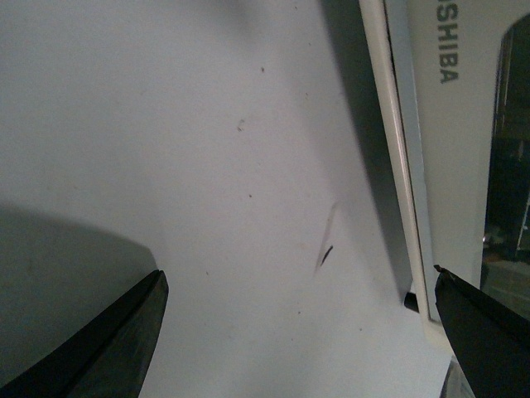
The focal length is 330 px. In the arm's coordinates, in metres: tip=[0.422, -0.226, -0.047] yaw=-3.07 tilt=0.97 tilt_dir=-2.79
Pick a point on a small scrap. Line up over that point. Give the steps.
Small scrap: pixel (328, 252)
Spot straight below the gripper: (219, 247)
Error right in the picture ≈ 0.083 m
Error up in the picture ≈ -0.031 m
Picture right, in the arm's axes = (cos(yaw), sin(yaw)) = (cos(-3.07), sin(-3.07)) = (-0.997, -0.072)
Picture up, in the arm's axes = (-sin(yaw), cos(yaw)) = (0.072, -0.997)
Move = error right · picture right + error up · picture up = 0.083 · (-0.997, -0.072) + (-0.031) · (0.072, -0.997) = (-0.085, 0.025) m
Goal = tip + move = (0.422, -0.226) + (-0.085, 0.025) = (0.337, -0.201) m
Distance to move = √((-0.085)² + 0.025²) = 0.089 m
Lined up before moving (within 0.02 m)? 0.089 ≥ 0.02, so no
